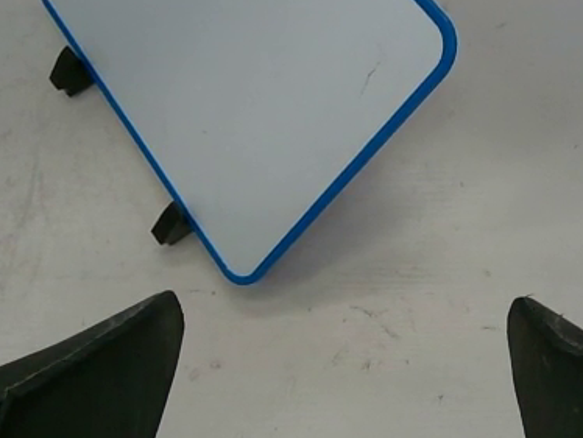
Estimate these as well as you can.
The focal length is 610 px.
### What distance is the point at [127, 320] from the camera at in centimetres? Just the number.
12.5

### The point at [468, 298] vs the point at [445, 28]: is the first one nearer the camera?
no

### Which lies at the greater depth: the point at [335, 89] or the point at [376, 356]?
point at [376, 356]

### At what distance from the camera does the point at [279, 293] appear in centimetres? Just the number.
41.8

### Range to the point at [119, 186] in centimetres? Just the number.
46.0

